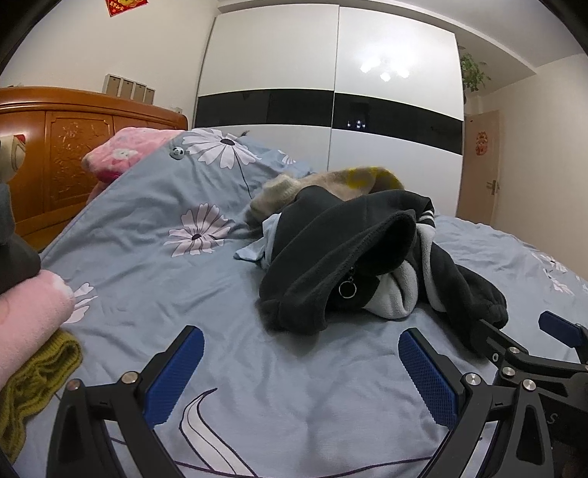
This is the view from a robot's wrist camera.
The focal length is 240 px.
How far away from the viewer does the point at x=464, y=182 sit?
A. 1.0 m
B. 2.7 m
C. 0.6 m
D. 1.7 m

B.

Report the depth value at the point at x=402, y=330. Roughly is fine.

0.2 m

Does the point at x=293, y=133 appear deeper in the image than the point at x=393, y=306?
A. No
B. Yes

B.

In this image, is the point at x=468, y=206 over 1.6 m away from the camera?
A. Yes
B. No

A.

